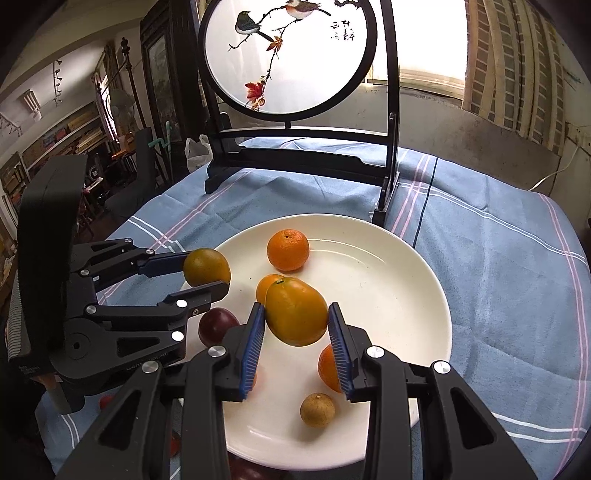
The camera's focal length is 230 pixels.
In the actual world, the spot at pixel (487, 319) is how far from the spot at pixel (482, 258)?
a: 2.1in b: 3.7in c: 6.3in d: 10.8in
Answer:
b: 3.7in
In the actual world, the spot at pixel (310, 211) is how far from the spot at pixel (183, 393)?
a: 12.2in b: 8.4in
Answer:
a: 12.2in
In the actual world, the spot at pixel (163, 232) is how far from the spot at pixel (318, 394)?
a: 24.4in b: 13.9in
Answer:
b: 13.9in
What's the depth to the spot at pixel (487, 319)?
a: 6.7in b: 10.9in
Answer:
a: 6.7in
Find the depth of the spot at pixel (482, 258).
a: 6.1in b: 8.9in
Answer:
b: 8.9in
